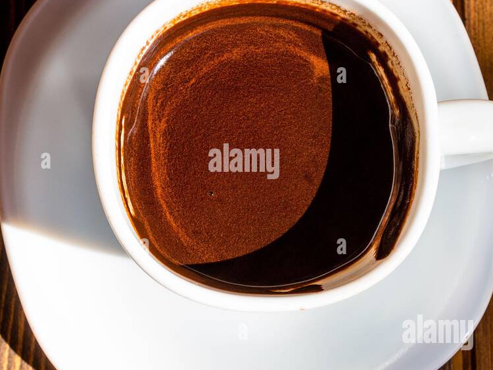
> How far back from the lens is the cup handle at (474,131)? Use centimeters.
21cm
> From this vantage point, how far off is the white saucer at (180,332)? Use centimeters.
25cm
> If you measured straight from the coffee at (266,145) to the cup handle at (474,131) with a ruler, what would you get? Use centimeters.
6cm
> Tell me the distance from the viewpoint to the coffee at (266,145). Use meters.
0.23m
